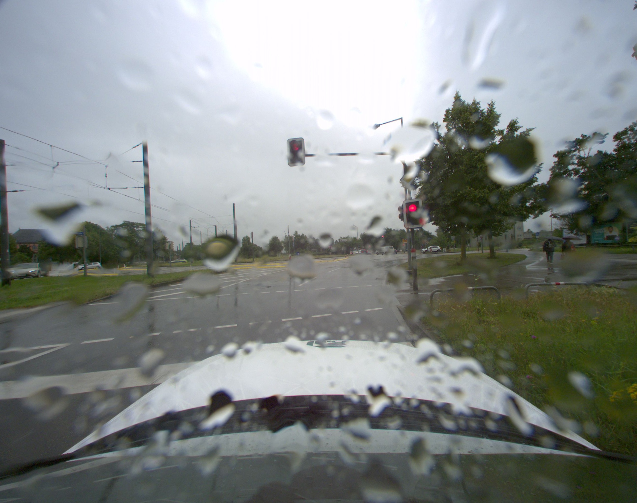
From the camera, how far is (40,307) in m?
7.31

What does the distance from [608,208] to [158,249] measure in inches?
3858

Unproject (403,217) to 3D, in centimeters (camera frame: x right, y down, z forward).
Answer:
(284, -114, 838)

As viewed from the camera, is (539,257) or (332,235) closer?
(539,257)

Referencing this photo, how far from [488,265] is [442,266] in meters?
2.82

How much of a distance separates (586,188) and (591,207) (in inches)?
233

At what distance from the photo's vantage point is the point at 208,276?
1526cm

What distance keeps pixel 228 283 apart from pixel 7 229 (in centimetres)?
1499

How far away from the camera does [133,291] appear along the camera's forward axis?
932 cm

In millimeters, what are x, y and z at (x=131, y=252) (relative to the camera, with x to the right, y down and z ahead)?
(-61004, 857, 75786)

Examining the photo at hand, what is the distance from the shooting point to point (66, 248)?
5192 centimetres

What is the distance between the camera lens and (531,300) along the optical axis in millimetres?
4800

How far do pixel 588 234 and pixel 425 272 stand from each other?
40.1 m

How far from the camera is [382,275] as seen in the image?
13.6 meters

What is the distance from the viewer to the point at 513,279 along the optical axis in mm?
9171

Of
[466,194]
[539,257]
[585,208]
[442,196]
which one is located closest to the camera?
[466,194]

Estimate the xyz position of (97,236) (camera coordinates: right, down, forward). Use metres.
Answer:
(-67.93, -4.04, 71.87)

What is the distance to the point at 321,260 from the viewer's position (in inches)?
1257

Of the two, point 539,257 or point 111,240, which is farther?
point 111,240

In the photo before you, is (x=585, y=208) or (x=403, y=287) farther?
(x=585, y=208)

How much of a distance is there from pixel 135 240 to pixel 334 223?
6409 centimetres

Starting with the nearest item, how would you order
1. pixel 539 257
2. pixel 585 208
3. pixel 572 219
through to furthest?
pixel 539 257 < pixel 585 208 < pixel 572 219

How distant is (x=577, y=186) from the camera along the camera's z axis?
116 ft
